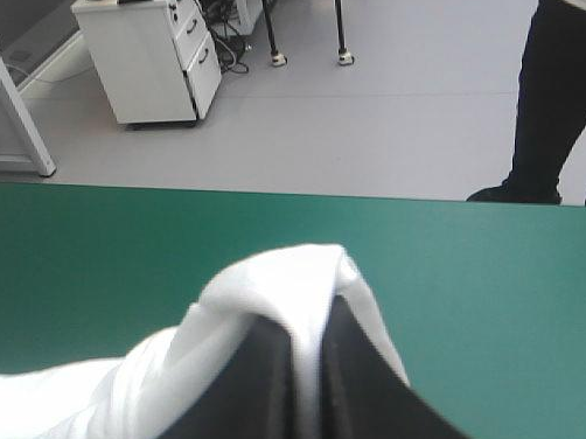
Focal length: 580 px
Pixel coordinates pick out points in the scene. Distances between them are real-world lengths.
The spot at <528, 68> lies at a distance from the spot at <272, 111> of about 1.4 m.
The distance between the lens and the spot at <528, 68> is 1.4 m.
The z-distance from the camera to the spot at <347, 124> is 2.5 m.
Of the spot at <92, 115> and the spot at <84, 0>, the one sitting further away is the spot at <92, 115>.
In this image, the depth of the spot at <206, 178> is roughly 2.3 m.
